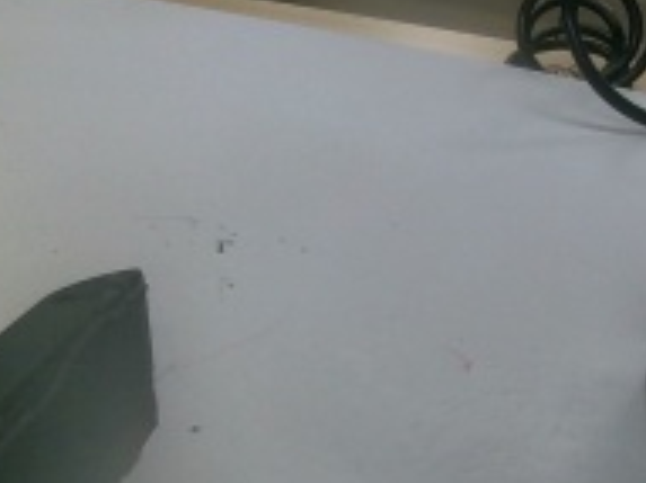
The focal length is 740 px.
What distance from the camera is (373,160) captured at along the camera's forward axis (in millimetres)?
320

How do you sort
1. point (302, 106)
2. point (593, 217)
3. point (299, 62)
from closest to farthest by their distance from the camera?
point (593, 217) < point (302, 106) < point (299, 62)

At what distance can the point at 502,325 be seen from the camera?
0.729ft

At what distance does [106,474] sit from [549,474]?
0.12 meters

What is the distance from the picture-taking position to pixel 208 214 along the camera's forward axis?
0.946 ft

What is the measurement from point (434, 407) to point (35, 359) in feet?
0.45

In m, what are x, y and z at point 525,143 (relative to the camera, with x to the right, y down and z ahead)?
(0.092, -0.044, 0.327)

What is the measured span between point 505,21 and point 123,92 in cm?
125.6

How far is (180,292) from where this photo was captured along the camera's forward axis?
246mm

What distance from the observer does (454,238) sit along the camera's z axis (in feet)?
0.87

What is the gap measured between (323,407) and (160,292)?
0.08 m

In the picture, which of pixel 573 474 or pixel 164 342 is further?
pixel 164 342

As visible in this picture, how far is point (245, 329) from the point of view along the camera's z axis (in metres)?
0.23

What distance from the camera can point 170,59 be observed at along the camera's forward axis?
0.44m

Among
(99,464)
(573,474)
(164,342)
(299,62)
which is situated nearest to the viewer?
(99,464)

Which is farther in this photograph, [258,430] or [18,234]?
[18,234]

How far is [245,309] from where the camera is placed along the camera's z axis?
237 mm

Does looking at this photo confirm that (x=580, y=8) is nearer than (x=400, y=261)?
No

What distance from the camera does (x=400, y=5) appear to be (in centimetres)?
160.4

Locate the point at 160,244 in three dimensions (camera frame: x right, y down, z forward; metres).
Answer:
(-0.058, 0.001, 0.272)

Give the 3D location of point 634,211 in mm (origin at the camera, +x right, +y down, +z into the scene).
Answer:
(121, -12, 275)

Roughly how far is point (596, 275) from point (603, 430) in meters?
0.07

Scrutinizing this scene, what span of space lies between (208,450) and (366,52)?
0.30 meters
